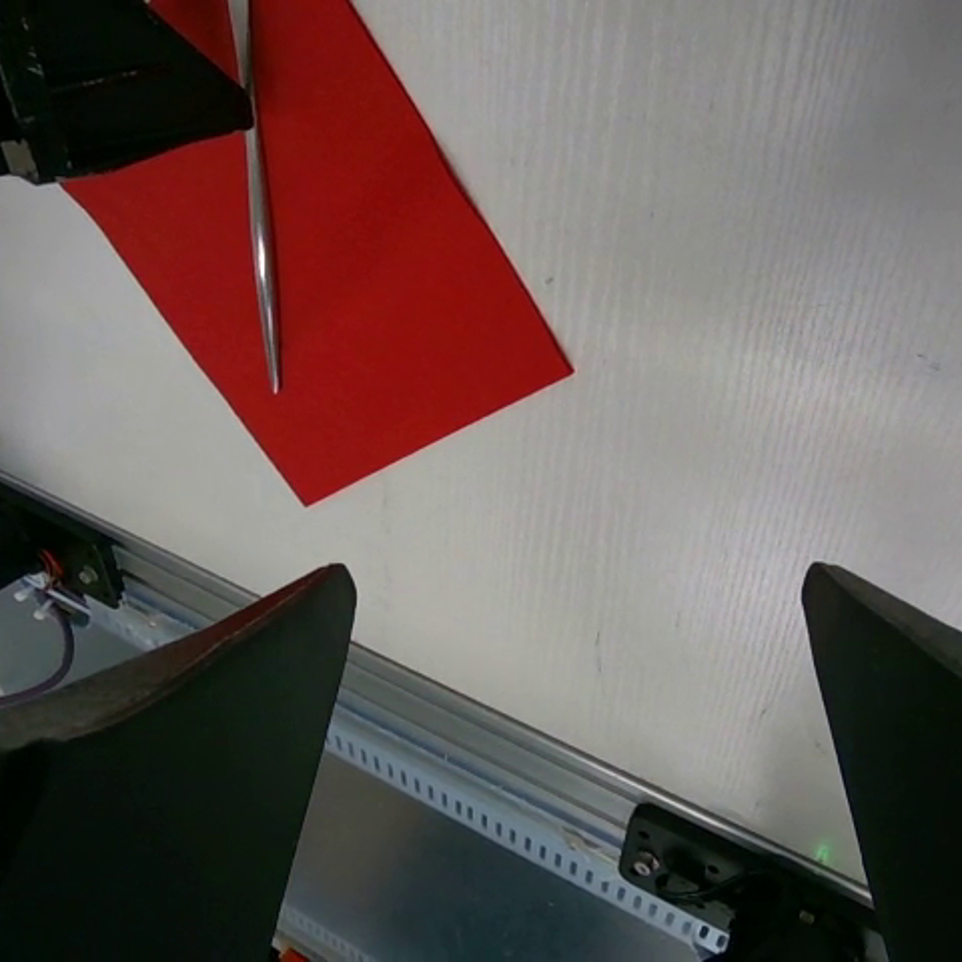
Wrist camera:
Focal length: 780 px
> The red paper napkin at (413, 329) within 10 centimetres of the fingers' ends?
No.
